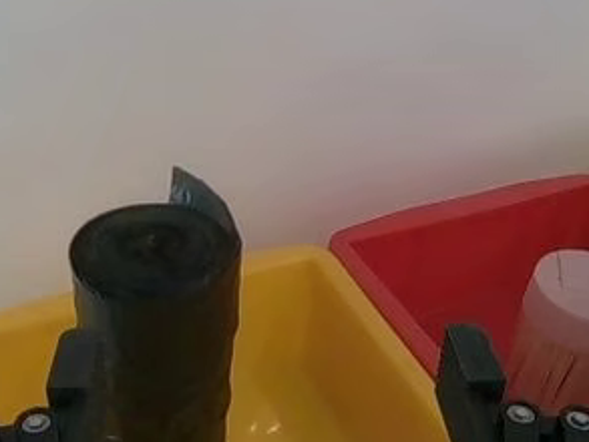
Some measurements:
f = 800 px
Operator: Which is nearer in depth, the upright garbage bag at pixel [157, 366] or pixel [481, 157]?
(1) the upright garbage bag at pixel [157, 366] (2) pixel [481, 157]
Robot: (1)
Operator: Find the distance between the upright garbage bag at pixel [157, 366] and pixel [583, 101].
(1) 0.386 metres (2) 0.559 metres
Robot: (1)
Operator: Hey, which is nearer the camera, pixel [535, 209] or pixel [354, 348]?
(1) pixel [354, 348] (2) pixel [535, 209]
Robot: (1)
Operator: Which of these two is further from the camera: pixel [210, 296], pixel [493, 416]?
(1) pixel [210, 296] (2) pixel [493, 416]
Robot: (1)
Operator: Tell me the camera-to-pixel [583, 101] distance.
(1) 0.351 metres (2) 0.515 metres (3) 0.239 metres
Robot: (2)
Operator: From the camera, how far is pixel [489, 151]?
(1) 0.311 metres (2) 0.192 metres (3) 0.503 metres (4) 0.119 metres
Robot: (3)
